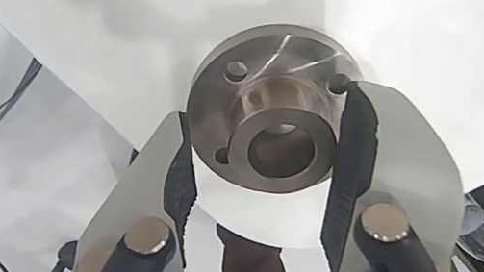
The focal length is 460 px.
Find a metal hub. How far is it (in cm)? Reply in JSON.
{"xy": [268, 67], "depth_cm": 12.5}
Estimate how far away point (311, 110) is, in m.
0.118
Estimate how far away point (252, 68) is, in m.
0.125
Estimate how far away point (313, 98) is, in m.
0.121
